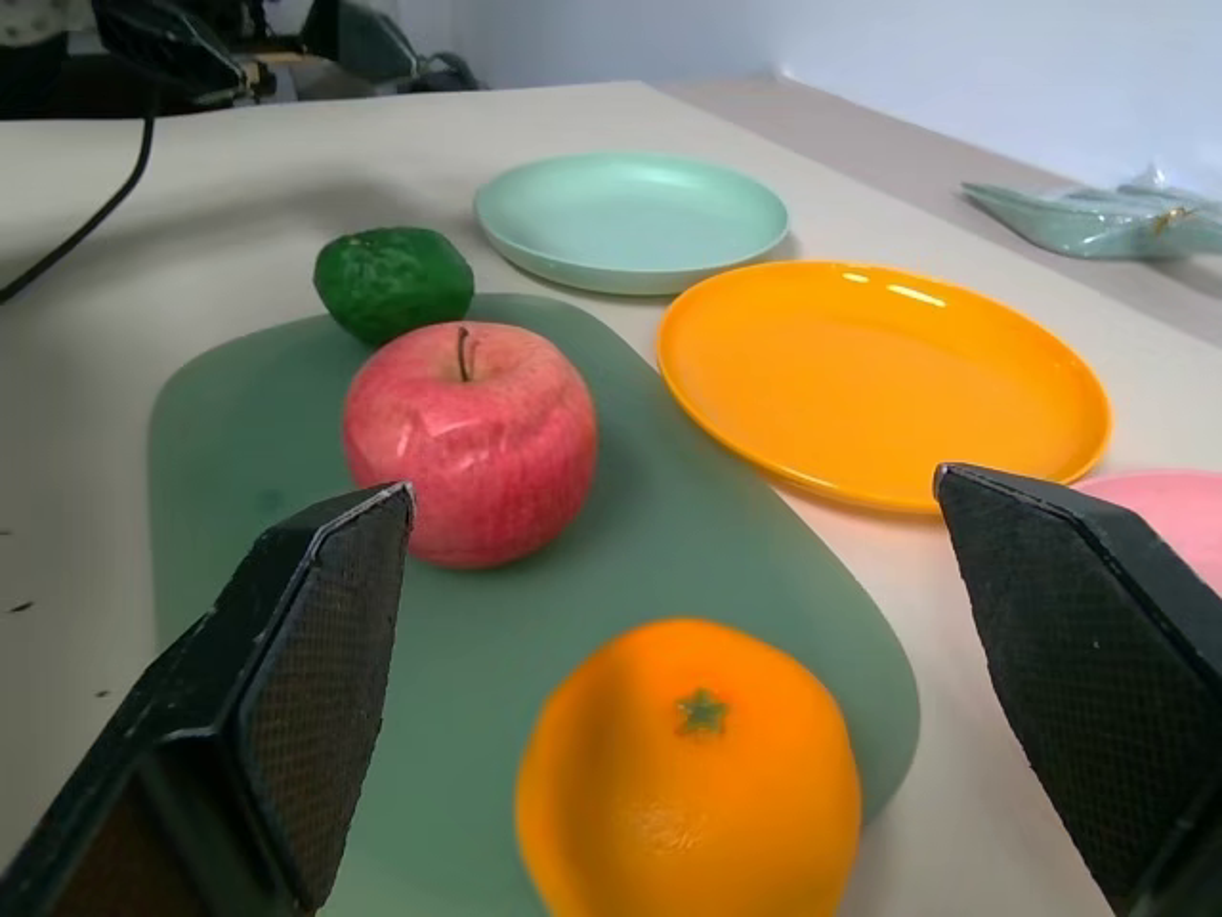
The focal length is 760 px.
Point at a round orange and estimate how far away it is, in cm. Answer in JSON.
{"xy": [690, 784], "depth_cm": 14.3}
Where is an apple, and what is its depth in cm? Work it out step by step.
Position in the image: (472, 411)
Edges: (344, 444), (596, 444)
Size in pixels = 596 − 344 = 252 px
True size ≈ 7.6 cm
Distance from the camera = focal length × true size ÷ size in pixels = 760 × 7.6 ÷ 252 = 22.9 cm
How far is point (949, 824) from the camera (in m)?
0.19
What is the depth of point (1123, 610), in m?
0.07
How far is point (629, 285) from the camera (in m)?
0.41
